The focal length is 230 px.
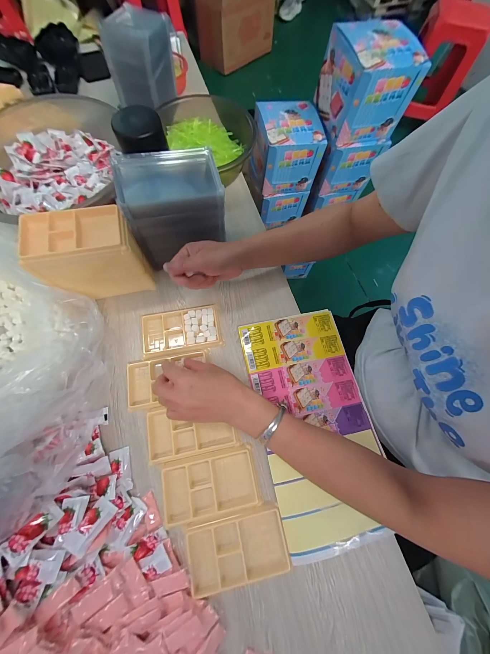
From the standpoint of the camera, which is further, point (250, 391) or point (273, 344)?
point (273, 344)

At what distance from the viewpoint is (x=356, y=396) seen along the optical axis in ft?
1.243

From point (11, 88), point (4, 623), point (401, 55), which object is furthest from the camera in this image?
point (11, 88)

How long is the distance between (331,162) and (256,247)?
1.418ft

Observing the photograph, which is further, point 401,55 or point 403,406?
point 401,55

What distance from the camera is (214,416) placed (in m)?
0.305

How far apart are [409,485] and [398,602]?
0.208 m

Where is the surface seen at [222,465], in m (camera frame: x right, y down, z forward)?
(-0.033, 0.207, 0.343)

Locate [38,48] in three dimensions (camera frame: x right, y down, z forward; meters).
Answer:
(-0.567, -0.764, 0.633)

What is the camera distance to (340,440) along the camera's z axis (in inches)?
11.05

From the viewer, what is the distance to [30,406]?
0.881ft

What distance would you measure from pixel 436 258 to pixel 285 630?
0.468m

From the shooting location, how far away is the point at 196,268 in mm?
328

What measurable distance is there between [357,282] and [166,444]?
45.88 inches

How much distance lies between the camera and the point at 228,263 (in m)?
0.338

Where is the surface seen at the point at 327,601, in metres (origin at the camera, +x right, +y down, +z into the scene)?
(0.106, 0.352, 0.296)

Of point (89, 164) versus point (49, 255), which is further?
point (89, 164)

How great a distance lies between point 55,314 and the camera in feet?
1.189

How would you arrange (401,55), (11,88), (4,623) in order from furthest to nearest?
(11,88), (401,55), (4,623)

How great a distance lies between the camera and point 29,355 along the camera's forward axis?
34.7 cm

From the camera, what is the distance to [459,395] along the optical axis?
215mm

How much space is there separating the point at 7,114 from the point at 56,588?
2.601 feet

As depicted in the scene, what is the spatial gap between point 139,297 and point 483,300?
0.463m
